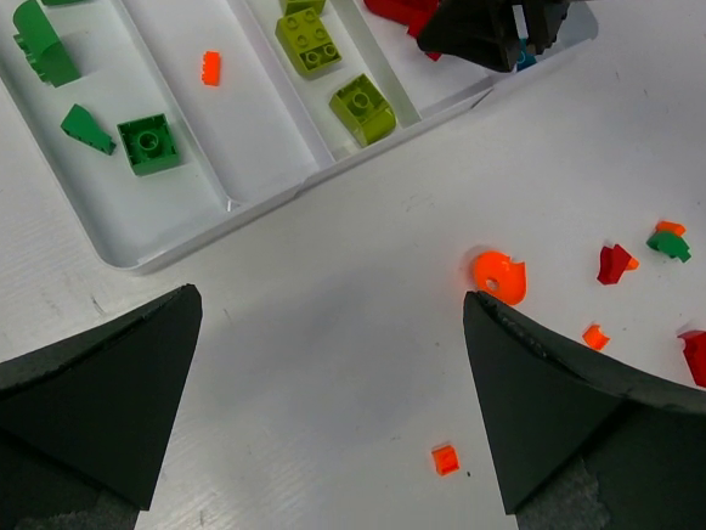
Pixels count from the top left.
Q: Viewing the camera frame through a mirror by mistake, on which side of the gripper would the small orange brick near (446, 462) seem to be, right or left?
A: left
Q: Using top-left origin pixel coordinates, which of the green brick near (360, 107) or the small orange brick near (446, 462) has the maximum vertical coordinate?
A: the small orange brick
